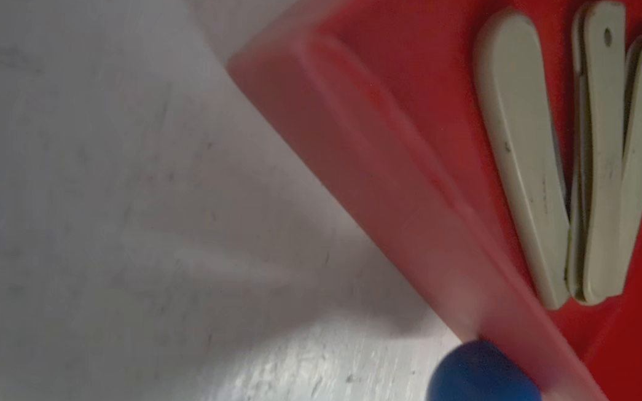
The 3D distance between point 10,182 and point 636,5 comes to 17.8 cm.
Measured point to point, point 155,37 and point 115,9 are 0.7 cm apart.
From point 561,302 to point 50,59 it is 15.8 cm.
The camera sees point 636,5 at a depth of 12.5 cm.
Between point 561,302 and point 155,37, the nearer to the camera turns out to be point 155,37.
